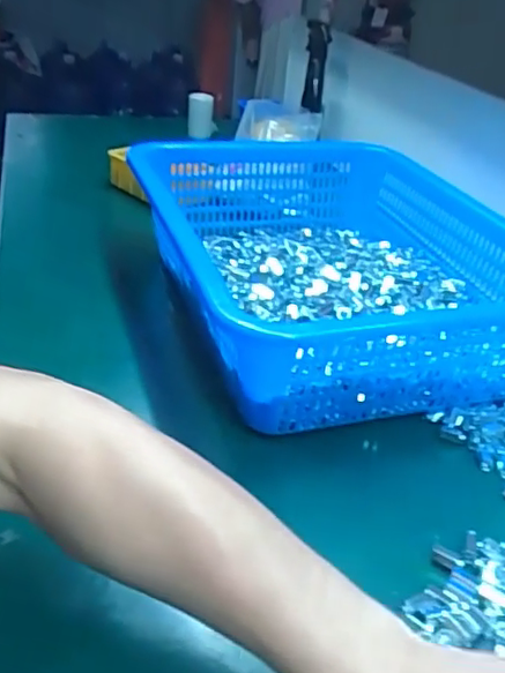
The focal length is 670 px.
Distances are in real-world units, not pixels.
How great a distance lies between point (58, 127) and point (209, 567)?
1084 millimetres

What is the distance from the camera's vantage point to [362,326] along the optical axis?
475 millimetres

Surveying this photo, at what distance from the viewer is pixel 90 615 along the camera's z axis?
421mm

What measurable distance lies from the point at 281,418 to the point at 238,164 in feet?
1.354

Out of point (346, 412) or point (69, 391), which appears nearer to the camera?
point (69, 391)

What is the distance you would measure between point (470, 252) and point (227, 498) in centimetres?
49.7

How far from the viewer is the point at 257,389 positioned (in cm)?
52.6

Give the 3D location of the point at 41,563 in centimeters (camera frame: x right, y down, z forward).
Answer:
(-13.5, 14.5, 44.2)

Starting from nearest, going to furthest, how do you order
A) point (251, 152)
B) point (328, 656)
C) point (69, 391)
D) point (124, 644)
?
point (328, 656)
point (69, 391)
point (124, 644)
point (251, 152)

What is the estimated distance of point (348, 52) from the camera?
1103 millimetres

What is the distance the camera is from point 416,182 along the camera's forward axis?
828 millimetres

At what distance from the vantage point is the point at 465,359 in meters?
0.579

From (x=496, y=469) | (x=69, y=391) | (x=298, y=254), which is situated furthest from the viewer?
(x=298, y=254)

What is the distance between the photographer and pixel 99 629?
0.415 m

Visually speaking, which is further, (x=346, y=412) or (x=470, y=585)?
(x=346, y=412)

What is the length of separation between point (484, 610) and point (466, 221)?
0.446 metres

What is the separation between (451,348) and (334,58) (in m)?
0.751

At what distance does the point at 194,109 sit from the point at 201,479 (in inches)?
40.54

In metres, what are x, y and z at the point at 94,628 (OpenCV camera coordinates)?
(-0.094, 0.174, 0.415)

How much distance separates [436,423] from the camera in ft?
1.971

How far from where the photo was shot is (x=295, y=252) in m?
0.729

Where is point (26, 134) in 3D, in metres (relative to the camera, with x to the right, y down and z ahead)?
(-0.408, -0.365, 1.206)

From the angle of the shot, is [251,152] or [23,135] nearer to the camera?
[251,152]
